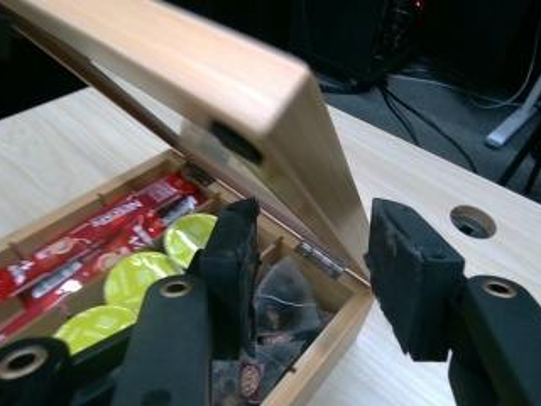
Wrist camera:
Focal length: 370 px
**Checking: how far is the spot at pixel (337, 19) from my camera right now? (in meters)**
1.622 m

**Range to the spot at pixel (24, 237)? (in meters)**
0.274 m

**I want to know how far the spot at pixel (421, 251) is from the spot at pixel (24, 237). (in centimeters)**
29.2 cm

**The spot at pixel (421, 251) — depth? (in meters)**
0.072 m

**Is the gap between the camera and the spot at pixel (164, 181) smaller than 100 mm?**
nope

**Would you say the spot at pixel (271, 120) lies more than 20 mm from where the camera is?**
yep

